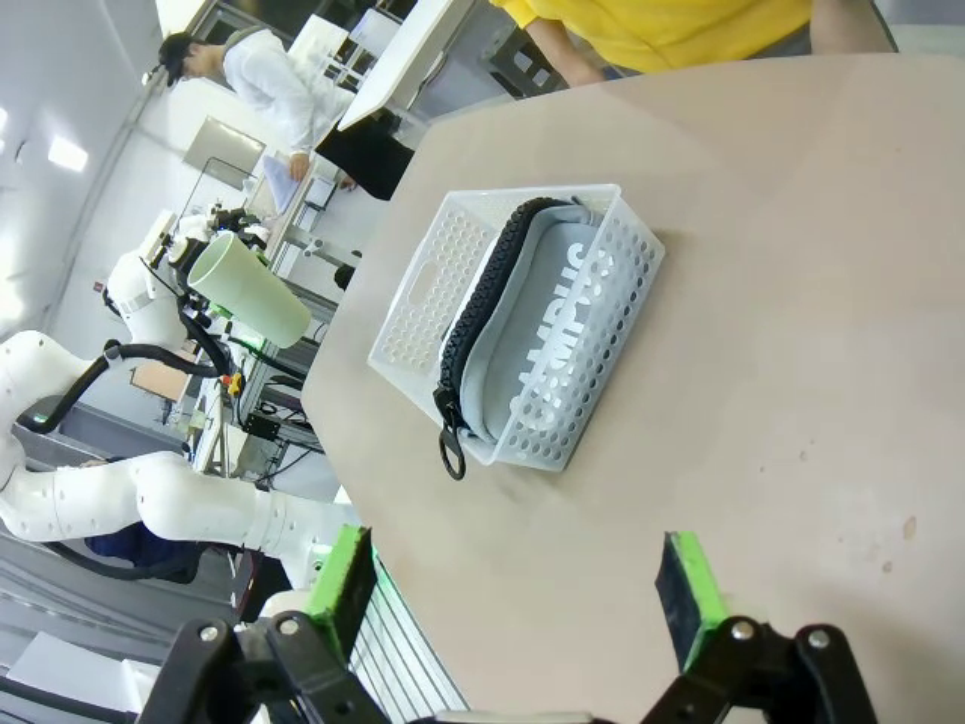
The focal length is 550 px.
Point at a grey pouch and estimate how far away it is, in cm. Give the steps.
Pixel: (493, 335)
Edge pixels: (441, 455), (561, 201)
Apparent size = sqrt((561 - 441)**2 + (455 - 201)**2) = 281 px
True size ~ 21.6 cm
Depth = focal length * true size / apparent size = 550 * 21.6 / 281 = 42.3 cm
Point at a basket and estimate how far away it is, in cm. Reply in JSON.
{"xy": [605, 282], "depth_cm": 37.3}
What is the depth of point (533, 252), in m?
0.402
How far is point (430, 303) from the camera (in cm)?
60.7
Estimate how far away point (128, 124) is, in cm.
335.7
